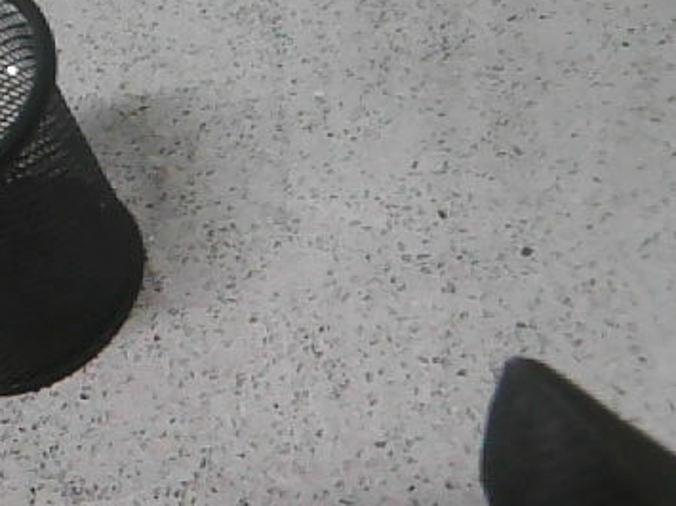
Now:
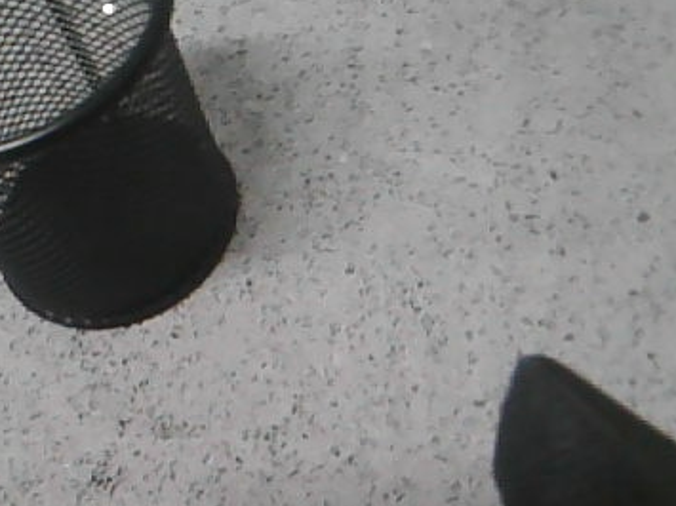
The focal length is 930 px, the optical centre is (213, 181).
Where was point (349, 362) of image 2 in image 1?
[255, 411]
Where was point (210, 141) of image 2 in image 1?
[111, 197]
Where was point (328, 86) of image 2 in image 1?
[228, 138]
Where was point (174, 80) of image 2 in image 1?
[69, 138]
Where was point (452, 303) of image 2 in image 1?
[351, 345]
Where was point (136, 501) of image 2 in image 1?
out of view
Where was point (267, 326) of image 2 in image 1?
[175, 380]
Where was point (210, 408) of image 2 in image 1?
[120, 468]
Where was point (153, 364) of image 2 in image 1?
[63, 427]
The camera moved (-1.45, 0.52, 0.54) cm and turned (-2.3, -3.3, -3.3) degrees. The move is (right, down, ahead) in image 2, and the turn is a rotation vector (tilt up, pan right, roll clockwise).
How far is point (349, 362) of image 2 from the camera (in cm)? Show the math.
Match in image 1: (255, 411)
Lens distortion: small
Corrected for the turn = (255, 411) rotated by (2.3, 3.3, 3.3) degrees = (296, 376)
Parallax in x = 296 − 349 = -53 px
Pixels from centre = 296 − 213 = 83 px
Depth = (focal length × move right − pixels from centre × move ahead) ÷ parallax = (930 × (-1.45) − 83 × 0.54) ÷ (-53) = (-1348.5 − 44.82) ÷ (-53) = -1393.32 ÷ (-53) = 26.3 cm
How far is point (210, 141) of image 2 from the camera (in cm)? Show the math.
Match in image 1: (111, 197)
Lens distortion: small
Corrected for the turn = (111, 197) rotated by (2.3, 3.3, 3.3) degrees = (165, 155)
Parallax in x = 165 − 210 = -45 px
Pixels from centre = 165 − 213 = -48 px
Depth = (focal length × move right − pixels from centre × move ahead) ÷ parallax = (930 × (-1.45) − (-48) × 0.54) ÷ (-45) = (-1348.5 − (-25.92)) ÷ (-45) = -1322.58 ÷ (-45) = 29.4 cm
